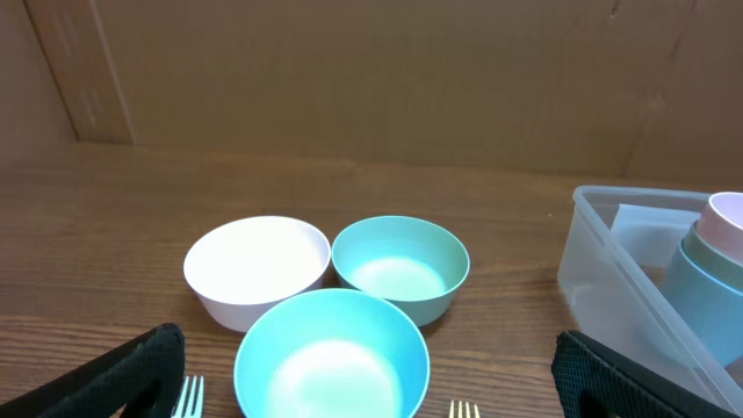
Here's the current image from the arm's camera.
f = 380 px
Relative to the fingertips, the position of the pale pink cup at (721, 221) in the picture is higher.
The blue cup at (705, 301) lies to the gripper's right.
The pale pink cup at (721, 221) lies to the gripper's right.
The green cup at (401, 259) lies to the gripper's right.
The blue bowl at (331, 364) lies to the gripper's left.
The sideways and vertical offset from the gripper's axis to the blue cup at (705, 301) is 23.0 cm right and 9.8 cm down.
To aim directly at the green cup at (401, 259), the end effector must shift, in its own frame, down.
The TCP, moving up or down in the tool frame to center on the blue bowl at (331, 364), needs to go 15.1 cm down.
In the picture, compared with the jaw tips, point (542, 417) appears lower.
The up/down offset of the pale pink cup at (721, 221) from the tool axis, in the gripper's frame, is 4.0 cm down.
